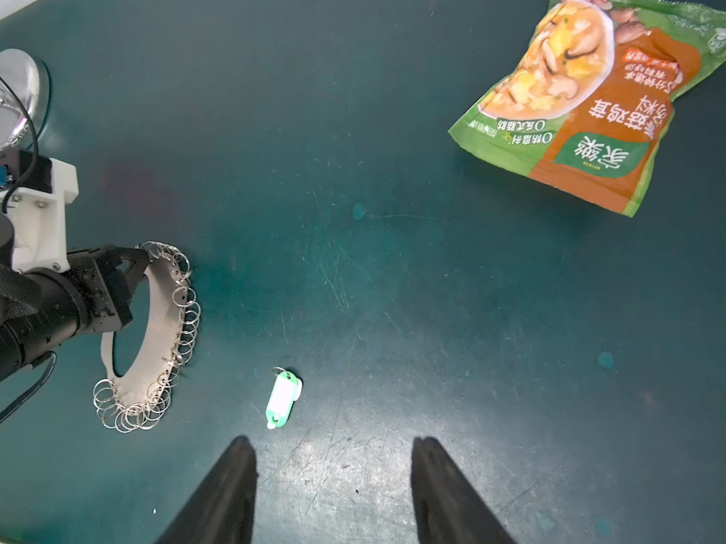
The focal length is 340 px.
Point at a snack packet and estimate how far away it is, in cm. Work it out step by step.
Location: (571, 123)
Edges: (535, 29), (670, 121)
Span in the image = √((670 − 535)² + (121 − 29)²) = 163 px
Actual span ≈ 11.5 cm
Depth = focal length × actual span / span in the image = 340 × 11.5 / 163 = 24.0 cm
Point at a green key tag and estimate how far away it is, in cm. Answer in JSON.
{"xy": [288, 387], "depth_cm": 31.5}
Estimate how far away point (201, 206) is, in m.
0.379
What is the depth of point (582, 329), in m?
0.243
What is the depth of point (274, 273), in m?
0.336
